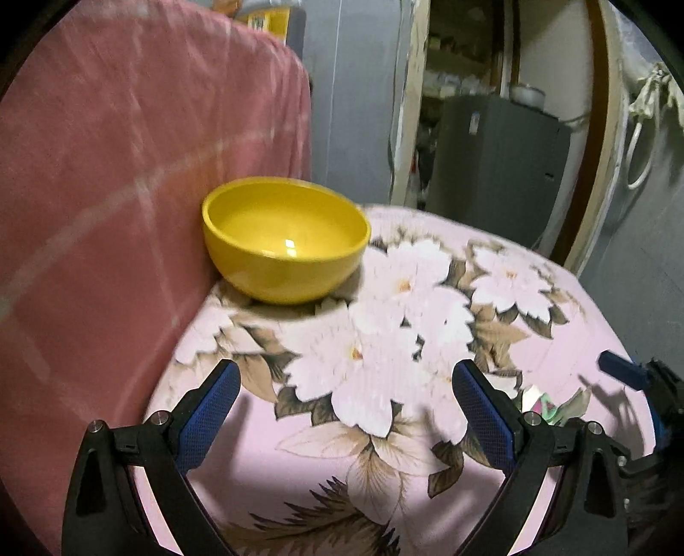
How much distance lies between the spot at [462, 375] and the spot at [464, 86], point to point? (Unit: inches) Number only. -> 82
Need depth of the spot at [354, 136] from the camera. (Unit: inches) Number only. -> 21
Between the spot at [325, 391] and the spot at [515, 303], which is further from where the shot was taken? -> spot at [515, 303]
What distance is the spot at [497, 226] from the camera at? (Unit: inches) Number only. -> 39
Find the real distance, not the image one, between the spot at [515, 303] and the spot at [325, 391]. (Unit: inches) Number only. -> 8
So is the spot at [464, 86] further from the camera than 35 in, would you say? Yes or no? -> Yes
